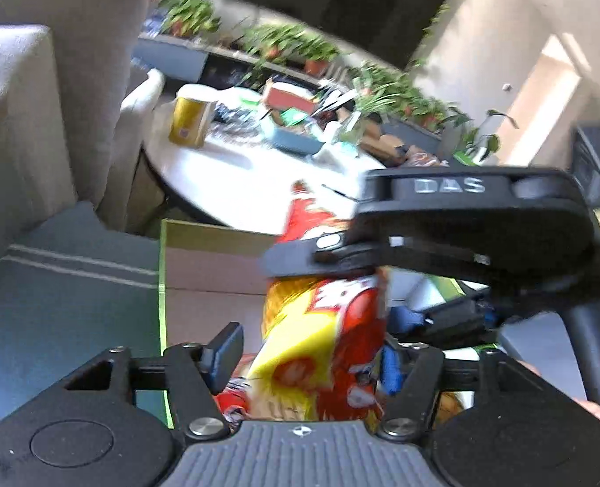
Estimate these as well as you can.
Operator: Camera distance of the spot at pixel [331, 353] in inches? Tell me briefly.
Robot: 4.1 in from the camera.
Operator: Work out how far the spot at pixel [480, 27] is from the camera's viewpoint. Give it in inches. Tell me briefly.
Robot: About 75.7 in.
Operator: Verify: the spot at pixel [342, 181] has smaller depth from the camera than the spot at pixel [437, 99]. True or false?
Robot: True
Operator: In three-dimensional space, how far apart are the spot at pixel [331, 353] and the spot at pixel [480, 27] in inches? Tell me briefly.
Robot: Around 114.8 in, point to point.
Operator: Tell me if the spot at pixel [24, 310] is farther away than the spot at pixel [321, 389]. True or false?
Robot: True
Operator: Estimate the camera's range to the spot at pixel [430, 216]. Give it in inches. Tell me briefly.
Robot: It's about 3.1 in away.
